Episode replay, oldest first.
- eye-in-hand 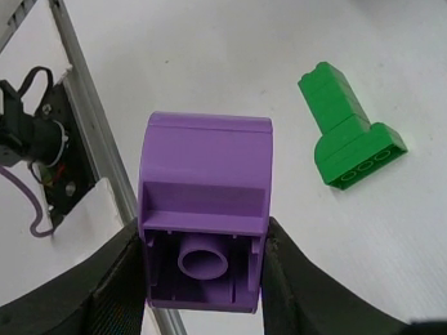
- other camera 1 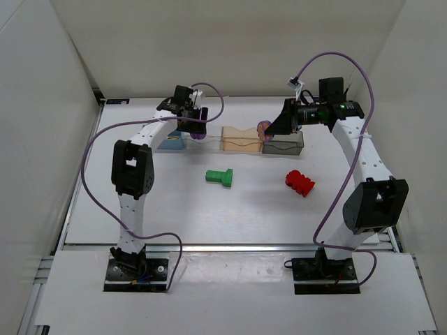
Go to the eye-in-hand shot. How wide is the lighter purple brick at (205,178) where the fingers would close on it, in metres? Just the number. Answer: 0.032
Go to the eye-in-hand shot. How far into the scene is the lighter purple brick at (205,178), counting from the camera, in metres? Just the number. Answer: 0.120
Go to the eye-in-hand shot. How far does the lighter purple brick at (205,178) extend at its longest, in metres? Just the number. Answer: 0.054
